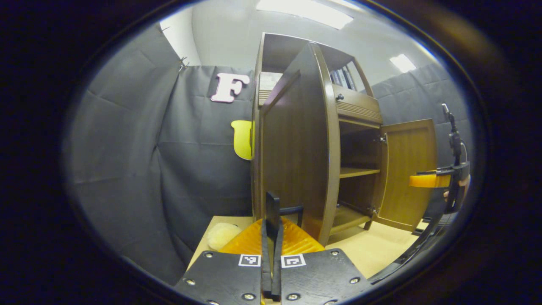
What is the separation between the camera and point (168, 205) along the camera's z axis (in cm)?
15.5

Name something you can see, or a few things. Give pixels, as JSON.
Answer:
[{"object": "pale ball", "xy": [221, 235]}, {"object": "handle", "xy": [292, 209]}]

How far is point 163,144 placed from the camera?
0.514ft
